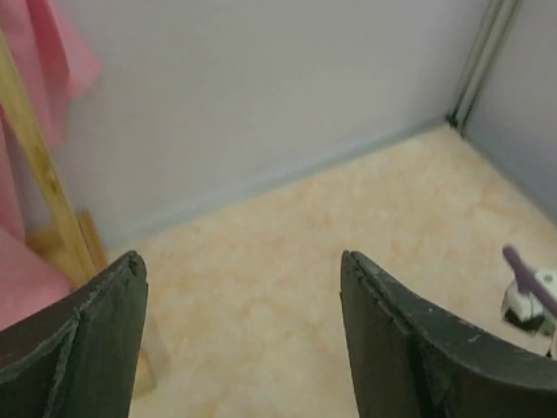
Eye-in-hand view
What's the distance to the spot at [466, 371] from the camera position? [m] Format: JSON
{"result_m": 0.068}

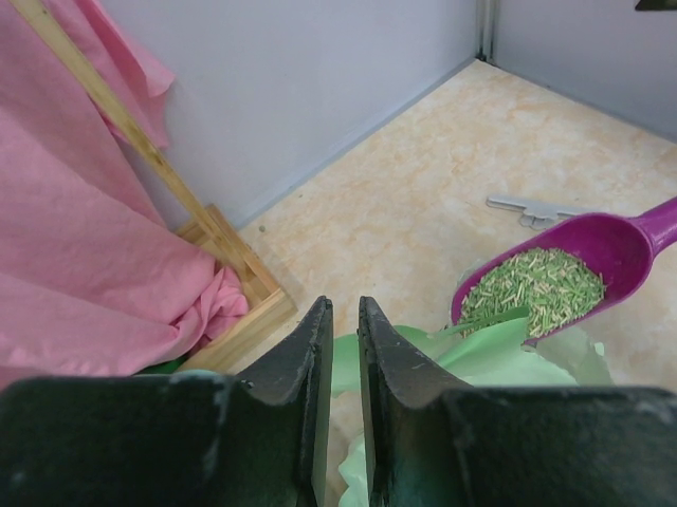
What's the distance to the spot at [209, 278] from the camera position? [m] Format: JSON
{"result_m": 0.603}

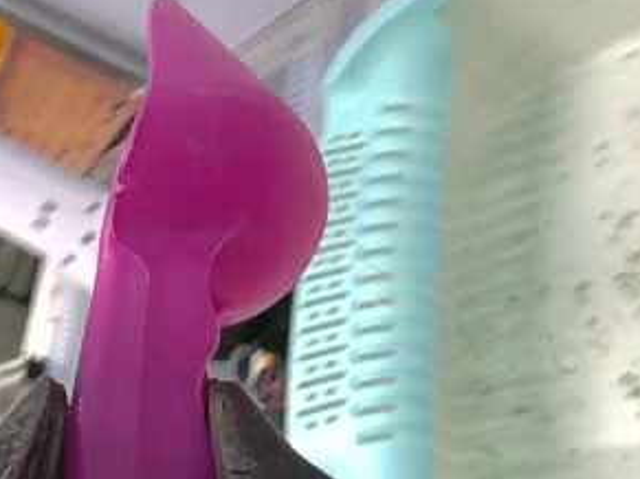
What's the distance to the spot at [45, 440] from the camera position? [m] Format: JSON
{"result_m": 0.109}

